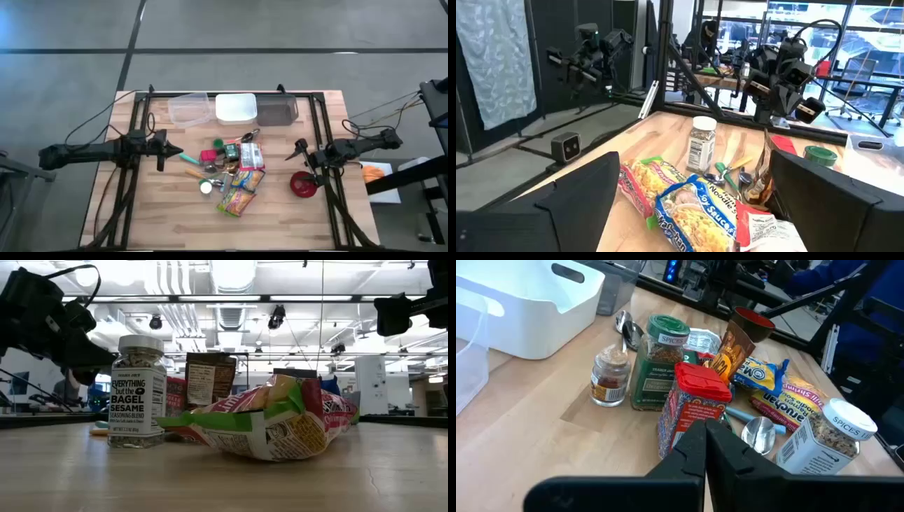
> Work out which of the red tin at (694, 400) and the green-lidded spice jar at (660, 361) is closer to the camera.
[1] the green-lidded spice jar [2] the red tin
2
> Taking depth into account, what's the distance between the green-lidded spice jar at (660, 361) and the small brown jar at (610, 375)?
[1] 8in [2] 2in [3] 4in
2
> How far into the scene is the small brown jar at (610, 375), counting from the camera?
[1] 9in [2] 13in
1
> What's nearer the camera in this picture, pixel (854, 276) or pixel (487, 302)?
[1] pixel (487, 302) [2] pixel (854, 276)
1
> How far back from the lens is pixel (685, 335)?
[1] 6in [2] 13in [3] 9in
3
